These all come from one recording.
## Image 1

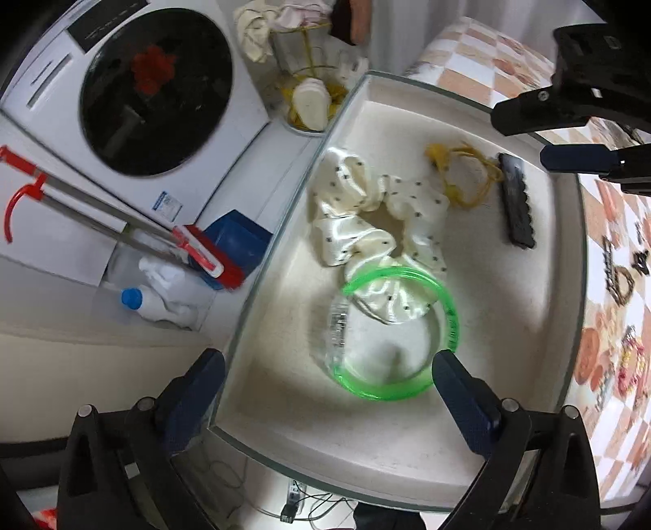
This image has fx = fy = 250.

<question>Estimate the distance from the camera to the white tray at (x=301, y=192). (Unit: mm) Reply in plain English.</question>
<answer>It's roughly 142 mm from the lens.</answer>
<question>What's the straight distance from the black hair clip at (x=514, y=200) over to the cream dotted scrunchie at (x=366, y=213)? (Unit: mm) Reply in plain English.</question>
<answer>They're about 124 mm apart.</answer>
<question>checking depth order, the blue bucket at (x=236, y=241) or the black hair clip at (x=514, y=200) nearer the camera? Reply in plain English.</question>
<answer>Looks like the black hair clip.</answer>
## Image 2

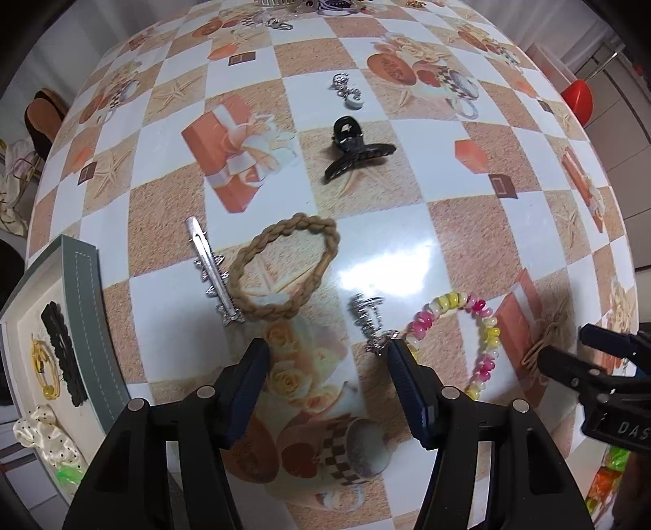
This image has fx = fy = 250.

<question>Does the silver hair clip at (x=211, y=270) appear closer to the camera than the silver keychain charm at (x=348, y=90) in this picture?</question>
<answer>yes</answer>
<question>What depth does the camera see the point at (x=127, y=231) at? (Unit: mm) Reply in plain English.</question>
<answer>Approximately 128 mm.</answer>
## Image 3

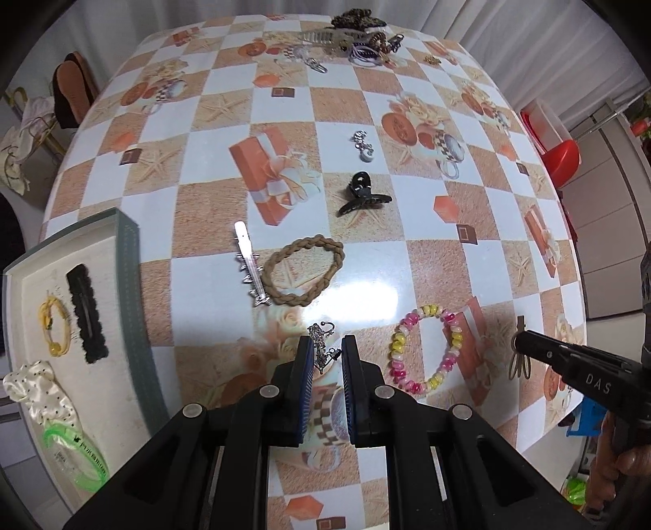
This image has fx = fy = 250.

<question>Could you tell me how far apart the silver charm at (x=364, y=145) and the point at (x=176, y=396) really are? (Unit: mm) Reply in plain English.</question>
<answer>Just about 272 mm.</answer>
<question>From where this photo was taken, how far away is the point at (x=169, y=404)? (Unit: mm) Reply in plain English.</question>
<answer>Its depth is about 145 mm.</answer>
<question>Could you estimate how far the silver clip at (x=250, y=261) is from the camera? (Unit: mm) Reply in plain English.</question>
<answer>175 mm from the camera.</answer>
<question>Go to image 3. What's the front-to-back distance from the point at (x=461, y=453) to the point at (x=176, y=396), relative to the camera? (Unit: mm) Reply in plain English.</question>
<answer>99 mm more distance.</answer>
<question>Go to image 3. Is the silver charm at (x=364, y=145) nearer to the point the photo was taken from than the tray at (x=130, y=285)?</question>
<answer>no</answer>
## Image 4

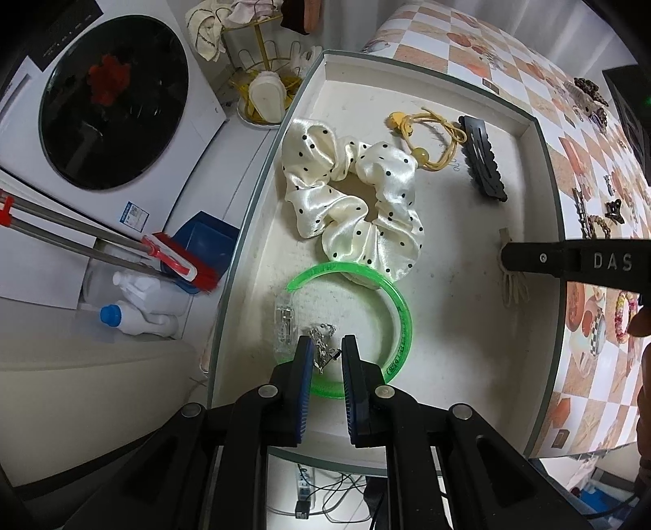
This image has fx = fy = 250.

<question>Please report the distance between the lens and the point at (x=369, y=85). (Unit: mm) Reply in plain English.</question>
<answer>Somewhere near 181 mm.</answer>
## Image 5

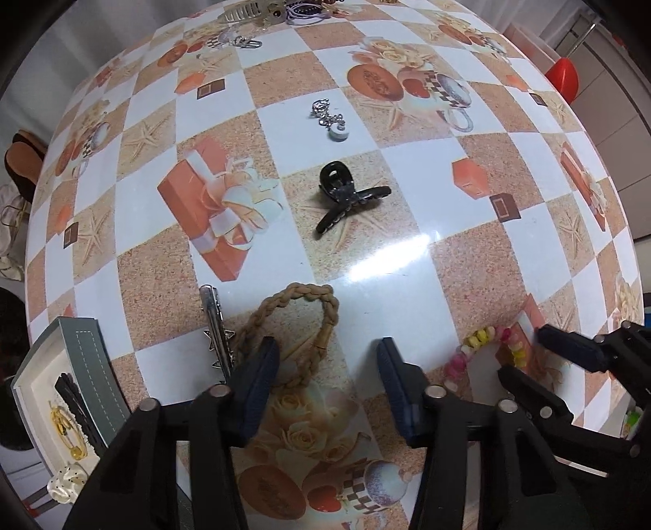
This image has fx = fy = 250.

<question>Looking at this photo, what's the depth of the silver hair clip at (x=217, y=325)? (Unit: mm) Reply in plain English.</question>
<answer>Roughly 123 mm from the viewpoint.</answer>
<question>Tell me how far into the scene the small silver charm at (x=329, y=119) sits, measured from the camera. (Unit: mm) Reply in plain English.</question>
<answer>That's 143 mm.</answer>
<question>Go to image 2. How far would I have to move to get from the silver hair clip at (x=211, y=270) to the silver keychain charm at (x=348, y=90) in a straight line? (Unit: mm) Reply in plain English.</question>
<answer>Close to 158 mm.</answer>
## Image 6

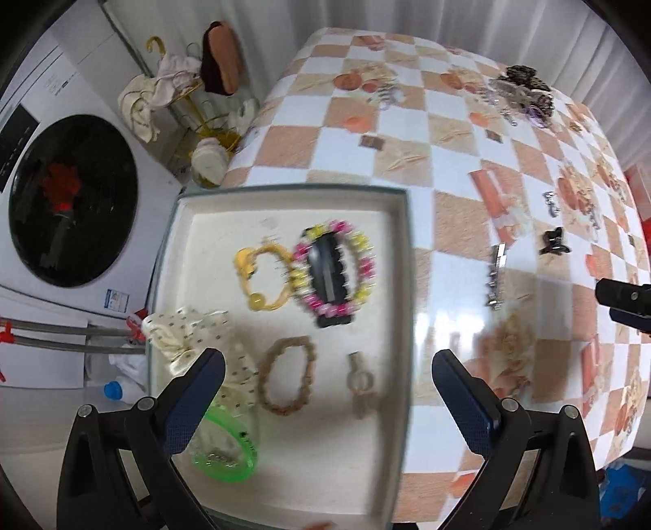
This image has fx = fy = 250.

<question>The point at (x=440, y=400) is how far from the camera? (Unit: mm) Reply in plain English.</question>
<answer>The camera is 178 mm from the point at (x=440, y=400).</answer>
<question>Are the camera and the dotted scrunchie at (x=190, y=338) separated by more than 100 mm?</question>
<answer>yes</answer>
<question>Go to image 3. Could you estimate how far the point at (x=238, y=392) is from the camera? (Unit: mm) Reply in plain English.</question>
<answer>It's 158 mm away.</answer>
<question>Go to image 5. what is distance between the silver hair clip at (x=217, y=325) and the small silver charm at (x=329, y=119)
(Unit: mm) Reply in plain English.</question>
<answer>Close to 146 mm.</answer>
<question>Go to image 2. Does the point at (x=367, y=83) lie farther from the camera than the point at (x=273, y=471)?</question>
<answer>yes</answer>
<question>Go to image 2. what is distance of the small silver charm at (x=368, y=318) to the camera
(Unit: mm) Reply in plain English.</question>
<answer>About 128 mm.</answer>
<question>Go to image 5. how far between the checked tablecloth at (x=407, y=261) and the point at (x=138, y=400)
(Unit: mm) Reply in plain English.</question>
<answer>Close to 193 mm.</answer>
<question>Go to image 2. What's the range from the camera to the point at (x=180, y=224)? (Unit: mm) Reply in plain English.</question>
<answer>Close to 131 mm.</answer>
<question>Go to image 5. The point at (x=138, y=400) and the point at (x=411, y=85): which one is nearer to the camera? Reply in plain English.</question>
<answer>The point at (x=138, y=400) is the nearer one.</answer>
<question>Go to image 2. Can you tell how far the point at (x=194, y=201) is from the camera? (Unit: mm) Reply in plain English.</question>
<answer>About 133 mm from the camera.</answer>
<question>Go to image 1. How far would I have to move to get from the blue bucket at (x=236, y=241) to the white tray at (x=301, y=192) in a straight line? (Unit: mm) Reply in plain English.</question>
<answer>I'd say 711 mm.</answer>
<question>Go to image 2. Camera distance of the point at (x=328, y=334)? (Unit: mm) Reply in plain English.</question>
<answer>The camera is 126 mm from the point at (x=328, y=334).</answer>
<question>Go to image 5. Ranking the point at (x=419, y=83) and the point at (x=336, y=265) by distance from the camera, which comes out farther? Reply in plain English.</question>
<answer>The farther one is the point at (x=419, y=83).</answer>
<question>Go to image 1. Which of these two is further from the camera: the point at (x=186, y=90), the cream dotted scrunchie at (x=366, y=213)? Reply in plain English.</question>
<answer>My answer is the point at (x=186, y=90).</answer>
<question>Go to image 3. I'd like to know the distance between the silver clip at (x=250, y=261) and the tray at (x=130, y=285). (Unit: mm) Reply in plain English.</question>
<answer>Looks like 95 mm.</answer>
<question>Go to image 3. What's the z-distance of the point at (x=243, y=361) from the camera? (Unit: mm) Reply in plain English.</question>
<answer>164 mm.</answer>
